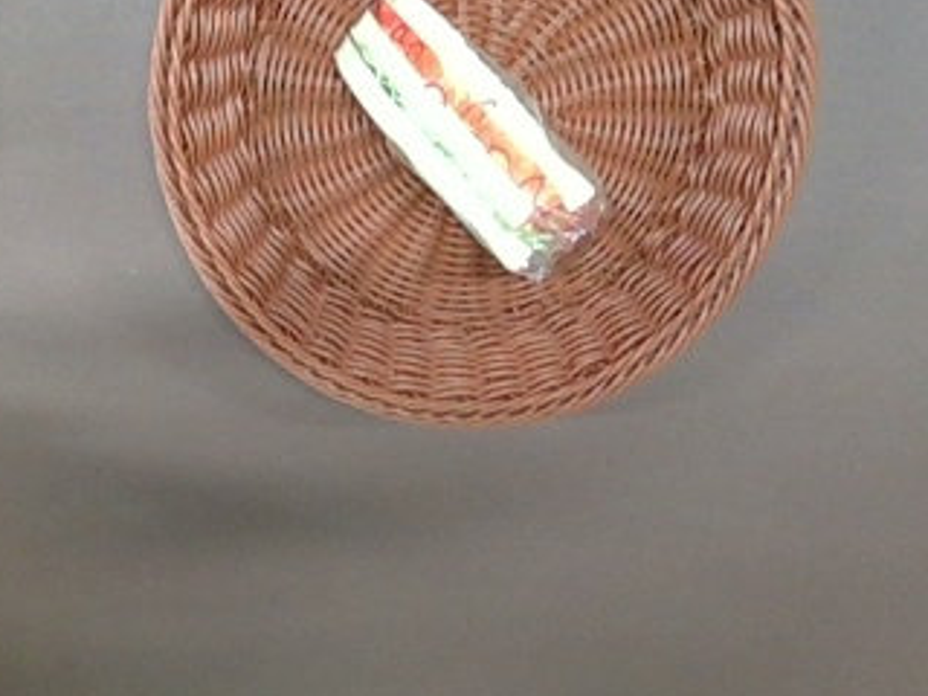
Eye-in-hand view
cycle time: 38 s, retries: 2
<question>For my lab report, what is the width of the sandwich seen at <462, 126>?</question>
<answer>approx. 5.1 centimeters</answer>
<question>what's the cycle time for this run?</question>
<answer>The cycle time is 38 s.</answer>
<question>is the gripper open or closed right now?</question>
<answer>The gripper isn't visible in this photo, so I can't tell if it's open or closed.</answer>
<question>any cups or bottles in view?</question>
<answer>No, there are no cups or bottles in view.</answer>
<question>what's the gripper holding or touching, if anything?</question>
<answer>nothing visible, gripper not in view</answer>
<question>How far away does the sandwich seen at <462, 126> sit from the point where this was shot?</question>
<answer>approx. 46.5 centimeters</answer>
